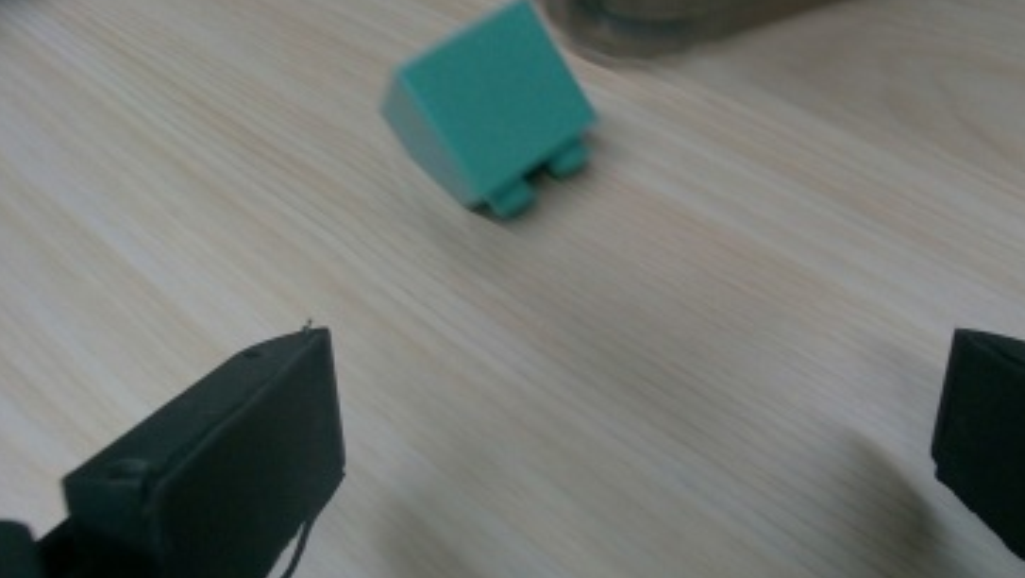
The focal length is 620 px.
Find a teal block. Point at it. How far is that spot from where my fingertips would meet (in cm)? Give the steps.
Where the fingertips would meet: pixel (631, 341), depth ~ 11.2 cm
Teal block: pixel (491, 100), depth ~ 12.3 cm
Ahead = object depth - fingertip depth = 12.3 - 11.2 = 1.1 cm
Right of the fingertips ~ -2.7 cm
Down from the fingertips ~ -4.7 cm
Straight-line distance = sqrt(ahead**2 + right**2 + down**2) = sqrt(1.1**2 + (-2.7)**2 + (-4.7)**2) = 5.5 cm
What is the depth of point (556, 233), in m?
0.132
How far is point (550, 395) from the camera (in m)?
0.114
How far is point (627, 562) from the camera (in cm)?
9.9
